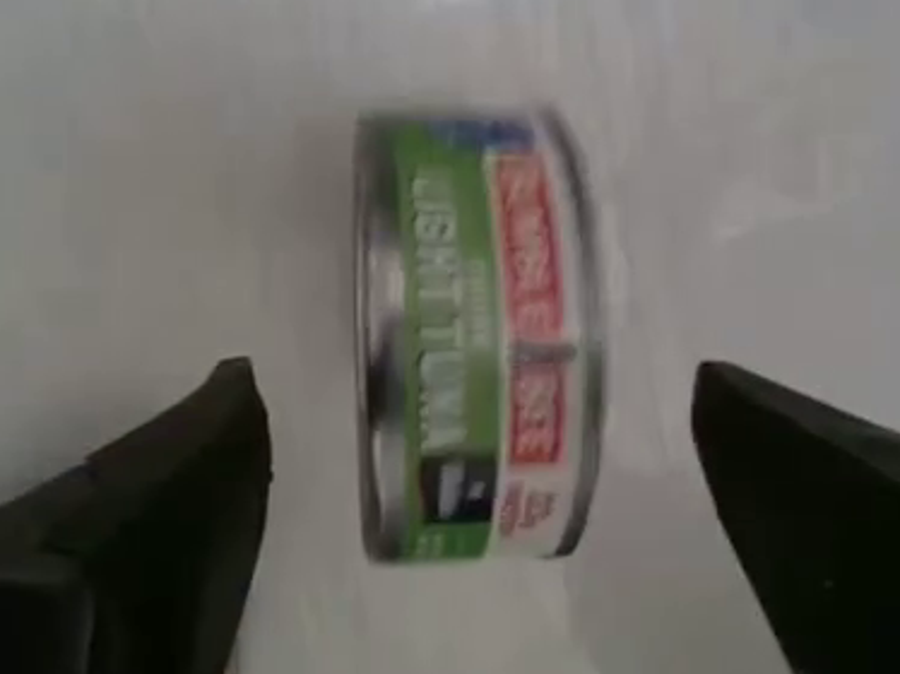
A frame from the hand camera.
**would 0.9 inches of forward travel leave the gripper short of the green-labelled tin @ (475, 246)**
no

